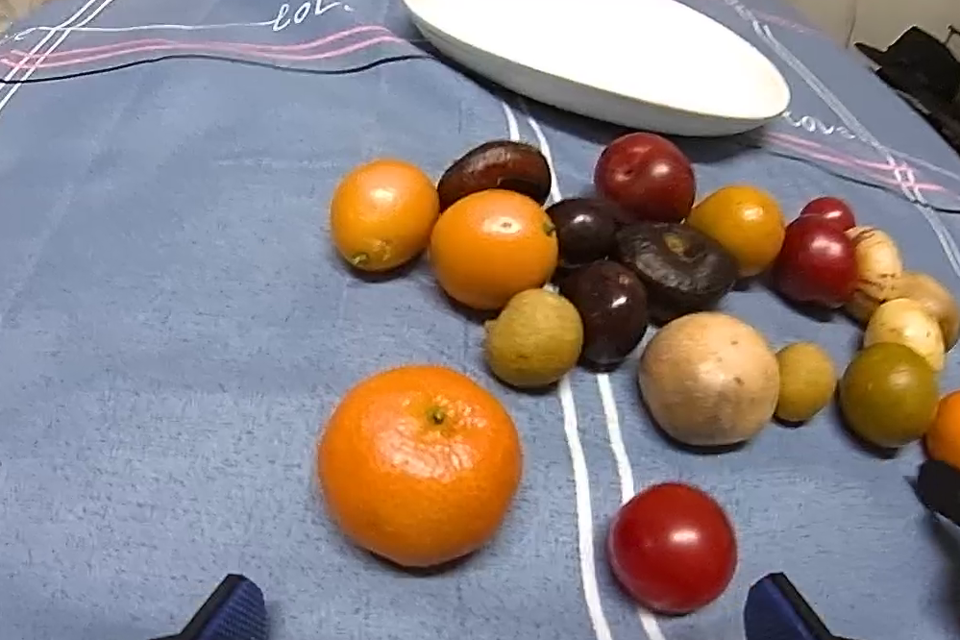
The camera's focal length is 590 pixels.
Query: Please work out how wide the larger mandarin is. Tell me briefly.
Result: In reality, the larger mandarin is 4.3 centimetres wide.
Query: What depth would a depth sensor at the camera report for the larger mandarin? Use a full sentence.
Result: The distance from the camera to the larger mandarin is 11.6 centimetres.
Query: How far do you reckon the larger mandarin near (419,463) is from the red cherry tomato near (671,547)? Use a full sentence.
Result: Between the larger mandarin and the red cherry tomato, the distance is 5.9 centimetres.
